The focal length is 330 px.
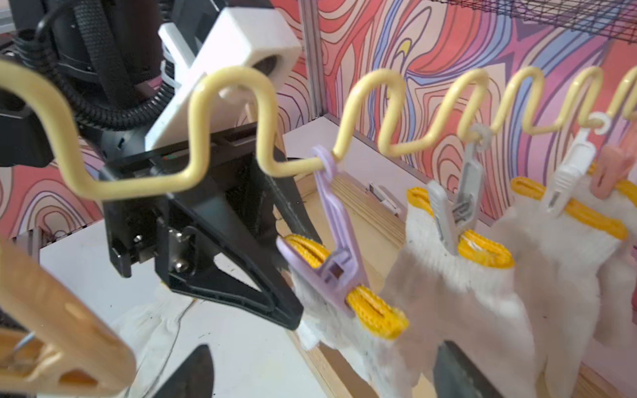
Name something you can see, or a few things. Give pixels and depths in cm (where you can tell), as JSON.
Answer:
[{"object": "tan clip", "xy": [4, 353]}, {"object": "hanging glove", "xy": [375, 318], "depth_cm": 14.7}]

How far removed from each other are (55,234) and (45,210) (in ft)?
0.20

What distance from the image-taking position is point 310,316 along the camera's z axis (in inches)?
7.08

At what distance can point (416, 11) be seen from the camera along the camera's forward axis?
0.58 meters

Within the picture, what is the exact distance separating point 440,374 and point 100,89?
0.22 meters

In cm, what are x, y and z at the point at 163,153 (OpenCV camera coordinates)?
(-8.2, -2.3, 17.6)

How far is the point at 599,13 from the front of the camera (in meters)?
0.37

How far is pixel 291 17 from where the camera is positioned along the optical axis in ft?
2.64

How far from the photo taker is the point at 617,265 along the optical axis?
0.26m

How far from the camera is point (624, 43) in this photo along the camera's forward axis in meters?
0.36

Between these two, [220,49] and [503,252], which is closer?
[220,49]

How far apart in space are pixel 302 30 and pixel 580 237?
775mm

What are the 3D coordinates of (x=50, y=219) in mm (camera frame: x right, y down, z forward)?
(-576, 38, 735)

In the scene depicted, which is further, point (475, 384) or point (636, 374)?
point (636, 374)

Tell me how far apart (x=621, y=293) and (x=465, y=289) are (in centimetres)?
17.3

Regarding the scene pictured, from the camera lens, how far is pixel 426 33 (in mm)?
584

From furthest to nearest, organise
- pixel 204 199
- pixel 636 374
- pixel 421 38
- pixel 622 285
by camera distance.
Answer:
1. pixel 421 38
2. pixel 636 374
3. pixel 622 285
4. pixel 204 199

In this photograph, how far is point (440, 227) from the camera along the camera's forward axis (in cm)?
18.6
